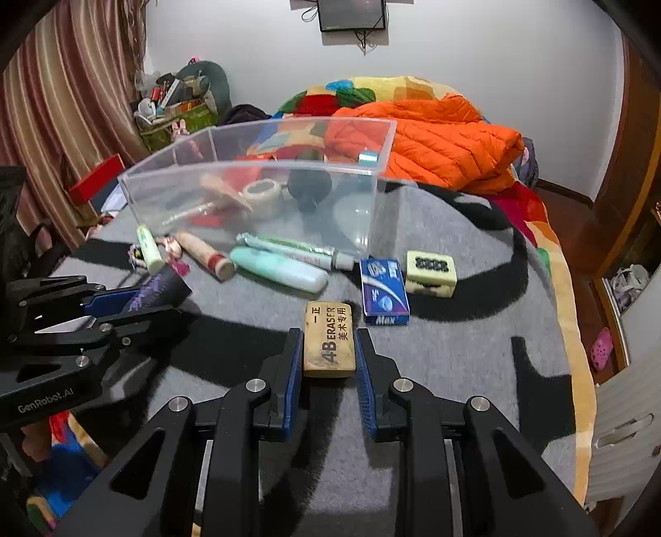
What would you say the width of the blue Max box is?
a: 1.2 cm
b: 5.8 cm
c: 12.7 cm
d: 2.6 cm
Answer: d
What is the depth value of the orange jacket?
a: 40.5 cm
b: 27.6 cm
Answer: a
